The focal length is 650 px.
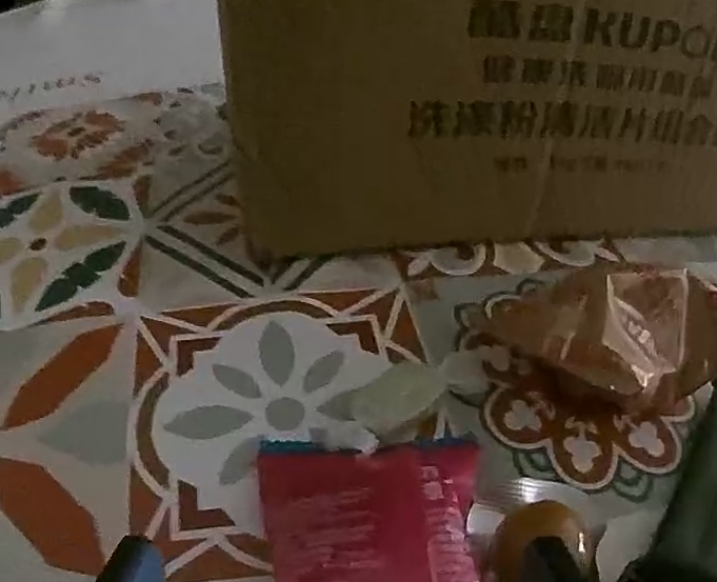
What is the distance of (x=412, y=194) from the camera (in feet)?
0.698

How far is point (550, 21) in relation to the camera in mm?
175

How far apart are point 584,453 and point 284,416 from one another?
0.085 meters

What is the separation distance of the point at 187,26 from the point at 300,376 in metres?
0.353

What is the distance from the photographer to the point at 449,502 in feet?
0.443

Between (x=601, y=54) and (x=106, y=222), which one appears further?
(x=106, y=222)

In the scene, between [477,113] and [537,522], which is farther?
[477,113]

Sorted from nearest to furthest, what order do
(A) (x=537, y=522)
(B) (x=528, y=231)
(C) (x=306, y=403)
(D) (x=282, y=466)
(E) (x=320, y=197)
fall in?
(A) (x=537, y=522) < (D) (x=282, y=466) < (C) (x=306, y=403) < (E) (x=320, y=197) < (B) (x=528, y=231)

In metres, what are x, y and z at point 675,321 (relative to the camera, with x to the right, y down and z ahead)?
(0.089, 0.006, 0.167)

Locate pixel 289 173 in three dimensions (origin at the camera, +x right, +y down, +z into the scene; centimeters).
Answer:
(-2.1, -3.7, 19.8)

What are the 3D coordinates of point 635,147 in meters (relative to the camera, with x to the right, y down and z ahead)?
(0.098, -0.053, 0.213)

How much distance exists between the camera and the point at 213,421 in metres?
0.174

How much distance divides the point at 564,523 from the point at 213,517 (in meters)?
0.086

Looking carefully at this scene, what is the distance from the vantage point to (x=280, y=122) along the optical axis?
0.609 feet

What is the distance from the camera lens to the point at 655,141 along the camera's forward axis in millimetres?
213

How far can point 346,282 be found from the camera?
0.220 meters

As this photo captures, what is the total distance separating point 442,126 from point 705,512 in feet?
0.443

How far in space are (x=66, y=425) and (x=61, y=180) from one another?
0.147 metres

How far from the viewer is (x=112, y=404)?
0.177 metres

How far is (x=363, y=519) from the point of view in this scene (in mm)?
131

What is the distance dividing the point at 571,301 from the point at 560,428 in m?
0.036

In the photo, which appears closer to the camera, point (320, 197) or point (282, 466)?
point (282, 466)

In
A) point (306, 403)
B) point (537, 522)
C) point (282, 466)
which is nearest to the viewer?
point (537, 522)
